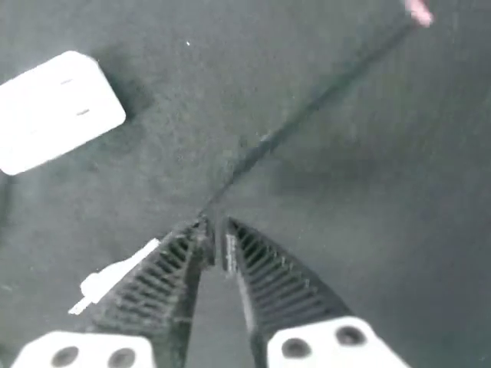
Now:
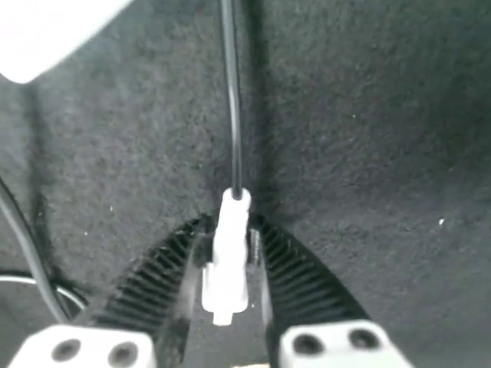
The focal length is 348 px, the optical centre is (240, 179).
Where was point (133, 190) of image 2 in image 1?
[56, 254]
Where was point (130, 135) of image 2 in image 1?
[66, 213]
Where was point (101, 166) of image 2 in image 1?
[37, 232]
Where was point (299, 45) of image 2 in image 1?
[183, 178]
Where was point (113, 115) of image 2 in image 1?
[58, 198]
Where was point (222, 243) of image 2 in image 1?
hidden
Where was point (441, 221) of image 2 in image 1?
hidden
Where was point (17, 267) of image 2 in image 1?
out of view
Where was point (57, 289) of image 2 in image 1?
out of view
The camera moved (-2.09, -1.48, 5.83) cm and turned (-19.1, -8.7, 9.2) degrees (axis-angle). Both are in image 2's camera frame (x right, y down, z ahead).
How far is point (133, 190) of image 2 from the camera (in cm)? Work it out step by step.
Same point in image 1: (56, 254)
Lens distortion: small
Without the rotation = (56, 254) rotated by (19.1, 8.7, -9.2) degrees = (127, 158)
Disparity in y = 158 - 190 = -32 px
Pixels from centre = 158 - 179 = -21 px
Depth = (focal length × move down - pixels from centre × move ahead) / disparity = (348 × (-1.48) - (-21) × 5.83) / (-32) = (-515.04 - (-122.43)) / (-32) = -392.61 / (-32) = 12.3 cm
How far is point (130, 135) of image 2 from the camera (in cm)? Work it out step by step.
Same point in image 1: (66, 213)
Lens distortion: small
Without the rotation = (66, 213) rotated by (19.1, 8.7, -9.2) degrees = (125, 119)
Disparity in y = 119 - 135 = -16 px
Pixels from centre = 119 - 179 = -60 px
Depth = (focal length × move down - pixels from centre × move ahead) / disparity = (348 × (-1.48) - (-60) × 5.83) / (-16) = (-515.04 - (-349.8)) / (-16) = -165.24 / (-16) = 10.3 cm
